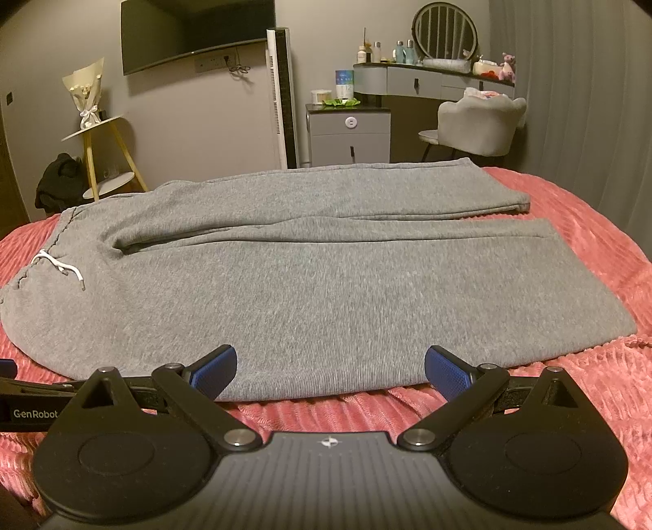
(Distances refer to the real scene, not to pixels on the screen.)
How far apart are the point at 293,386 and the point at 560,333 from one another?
28.6 centimetres

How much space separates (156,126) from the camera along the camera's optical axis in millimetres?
1659

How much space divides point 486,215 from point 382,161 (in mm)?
1184

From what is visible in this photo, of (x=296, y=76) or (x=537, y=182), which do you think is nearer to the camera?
(x=537, y=182)

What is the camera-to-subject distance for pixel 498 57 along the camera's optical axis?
1.38m

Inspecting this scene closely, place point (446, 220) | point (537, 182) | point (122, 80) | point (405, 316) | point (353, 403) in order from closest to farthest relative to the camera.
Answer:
point (353, 403), point (405, 316), point (446, 220), point (537, 182), point (122, 80)

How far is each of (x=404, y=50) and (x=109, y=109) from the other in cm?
203.1

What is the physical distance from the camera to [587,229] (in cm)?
38.7

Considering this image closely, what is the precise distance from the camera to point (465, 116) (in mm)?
1199

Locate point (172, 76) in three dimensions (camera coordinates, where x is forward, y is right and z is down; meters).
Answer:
(1.474, -1.042, -1.330)

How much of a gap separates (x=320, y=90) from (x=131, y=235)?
156.1cm

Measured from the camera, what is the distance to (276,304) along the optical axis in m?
0.34

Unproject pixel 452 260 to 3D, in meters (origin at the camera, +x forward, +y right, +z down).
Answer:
(0.376, 0.160, -0.023)

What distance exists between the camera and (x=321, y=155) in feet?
4.91

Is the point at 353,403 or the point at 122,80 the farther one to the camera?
the point at 122,80

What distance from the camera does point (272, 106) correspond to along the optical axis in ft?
5.60

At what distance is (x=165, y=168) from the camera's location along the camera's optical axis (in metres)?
1.84

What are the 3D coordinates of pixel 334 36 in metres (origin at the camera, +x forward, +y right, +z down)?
(1.391, 0.022, -1.438)

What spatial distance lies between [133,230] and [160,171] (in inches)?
70.68

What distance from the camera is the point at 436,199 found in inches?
19.69

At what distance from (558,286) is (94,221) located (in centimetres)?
86.7

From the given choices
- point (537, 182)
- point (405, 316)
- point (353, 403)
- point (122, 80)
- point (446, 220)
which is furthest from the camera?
point (122, 80)

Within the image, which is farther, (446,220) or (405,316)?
(446,220)
